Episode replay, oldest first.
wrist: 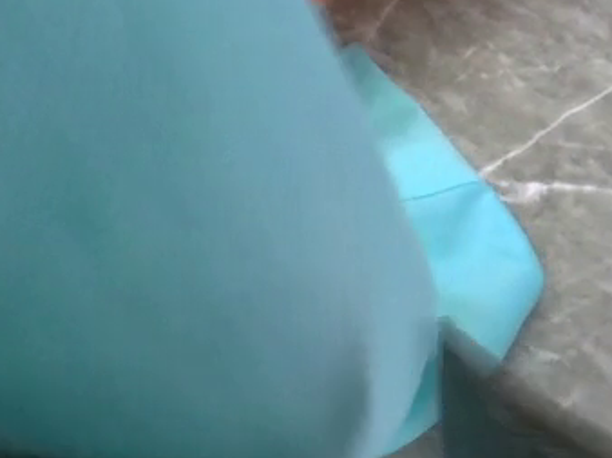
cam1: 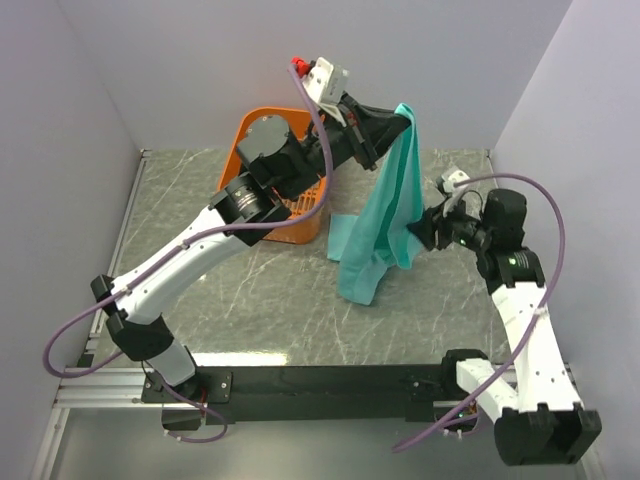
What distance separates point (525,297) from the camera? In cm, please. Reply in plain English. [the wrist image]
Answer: Estimated at 40.2 centimetres.
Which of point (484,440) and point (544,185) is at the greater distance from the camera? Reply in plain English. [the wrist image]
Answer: Point (544,185) is farther.
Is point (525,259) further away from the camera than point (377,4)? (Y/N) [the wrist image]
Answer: N
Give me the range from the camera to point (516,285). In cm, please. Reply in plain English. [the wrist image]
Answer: About 40.1 centimetres from the camera.
